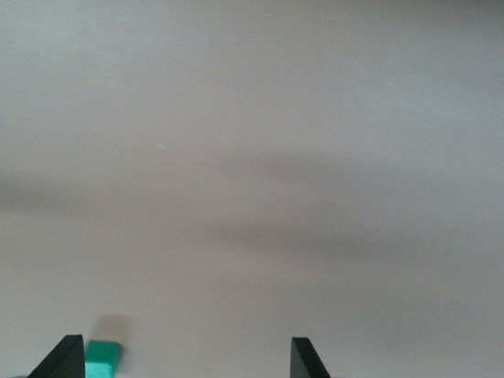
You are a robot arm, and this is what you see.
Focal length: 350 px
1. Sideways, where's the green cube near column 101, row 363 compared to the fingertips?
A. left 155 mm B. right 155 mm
A
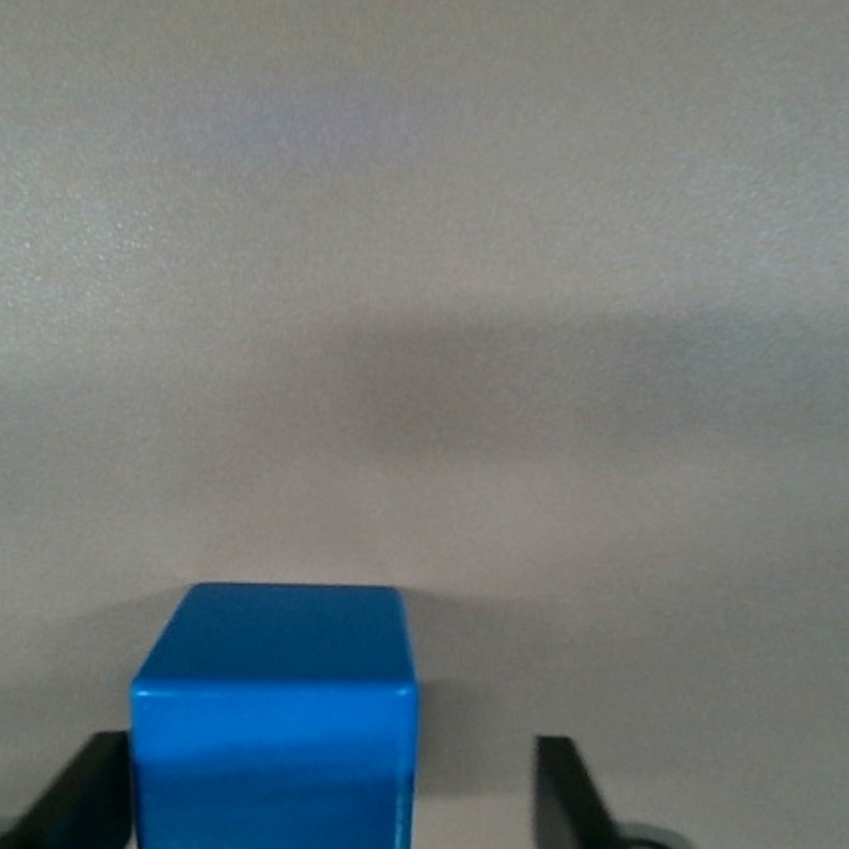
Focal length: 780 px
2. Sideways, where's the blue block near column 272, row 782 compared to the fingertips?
left 10 mm
